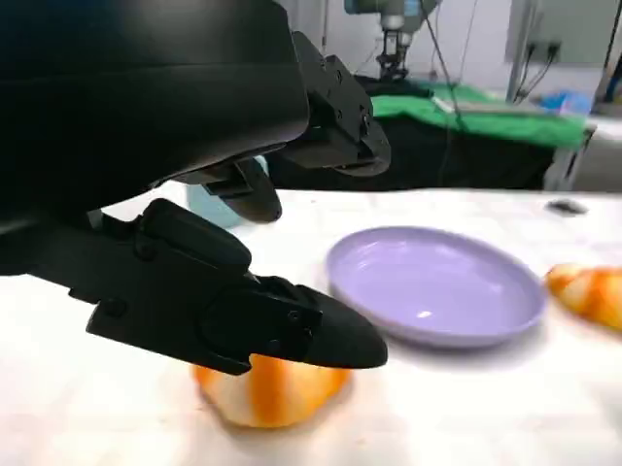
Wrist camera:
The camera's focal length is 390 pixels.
Point to a plate, then give the depth in mm. (Use "null" if it's out of view.)
Answer:
(x=437, y=285), 378 millimeters
Straight-line distance, point (x=18, y=376) to point (x=330, y=388)? Tell me briefly.
Answer:
Straight line: 208 millimeters.
